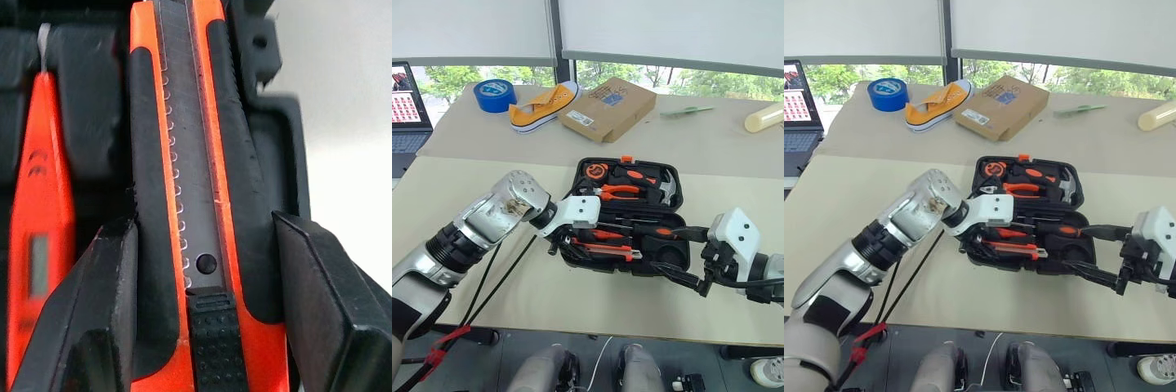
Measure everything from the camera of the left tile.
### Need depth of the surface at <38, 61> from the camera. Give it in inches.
Estimated at 4.5 inches.

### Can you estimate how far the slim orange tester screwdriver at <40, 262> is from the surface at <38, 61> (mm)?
My estimate is 64 millimeters.

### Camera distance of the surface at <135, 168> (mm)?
91 millimeters or so.

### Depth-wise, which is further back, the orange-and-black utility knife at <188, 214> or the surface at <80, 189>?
The surface at <80, 189> is the farther one.

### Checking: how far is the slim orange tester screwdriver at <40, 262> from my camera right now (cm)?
The camera is 9.6 centimeters from the slim orange tester screwdriver at <40, 262>.

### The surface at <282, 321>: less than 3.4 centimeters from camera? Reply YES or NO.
NO

